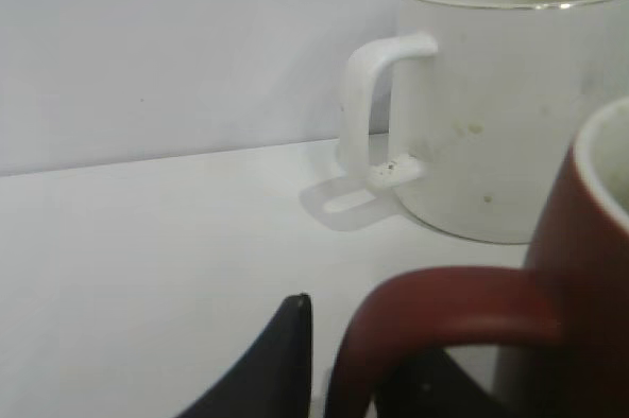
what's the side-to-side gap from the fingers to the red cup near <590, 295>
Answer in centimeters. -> Should be 2.9 cm right.
